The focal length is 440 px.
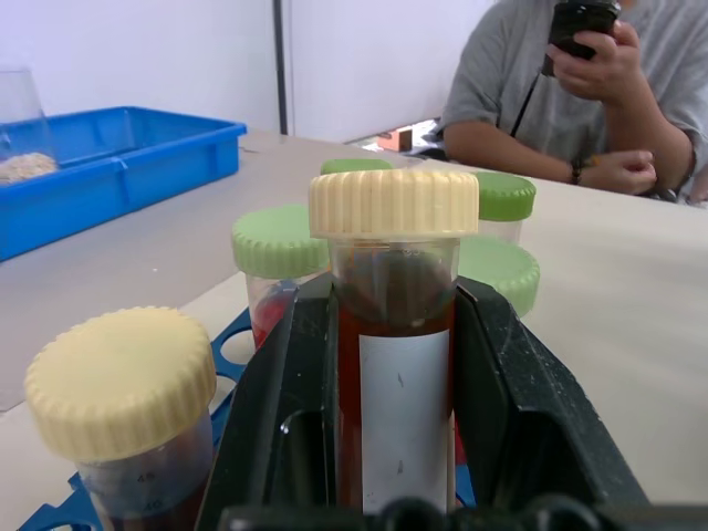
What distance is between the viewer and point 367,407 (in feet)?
0.258

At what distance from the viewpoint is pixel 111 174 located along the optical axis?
39.2cm

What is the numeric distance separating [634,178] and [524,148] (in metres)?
0.194

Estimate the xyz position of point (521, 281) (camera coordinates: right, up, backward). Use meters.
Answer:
(0.047, -0.004, -0.123)

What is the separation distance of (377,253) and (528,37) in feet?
2.994

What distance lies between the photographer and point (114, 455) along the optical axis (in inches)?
3.43

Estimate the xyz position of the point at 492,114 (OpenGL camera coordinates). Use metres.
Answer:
(0.276, 0.303, -0.864)

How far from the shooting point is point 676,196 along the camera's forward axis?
0.753 meters

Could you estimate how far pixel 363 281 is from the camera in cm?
7.5

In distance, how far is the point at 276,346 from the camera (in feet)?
0.229

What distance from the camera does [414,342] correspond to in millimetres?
75

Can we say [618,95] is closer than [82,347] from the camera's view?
No

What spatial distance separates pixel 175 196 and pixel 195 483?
1.374 ft

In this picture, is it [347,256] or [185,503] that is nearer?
[347,256]

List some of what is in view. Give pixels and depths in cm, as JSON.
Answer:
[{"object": "white label", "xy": [405, 415], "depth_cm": 7.7}, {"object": "grey shirt", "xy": [540, 122], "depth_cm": 82.6}]

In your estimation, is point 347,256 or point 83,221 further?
point 83,221

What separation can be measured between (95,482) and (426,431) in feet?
0.242

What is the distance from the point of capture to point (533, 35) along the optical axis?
2.647 ft
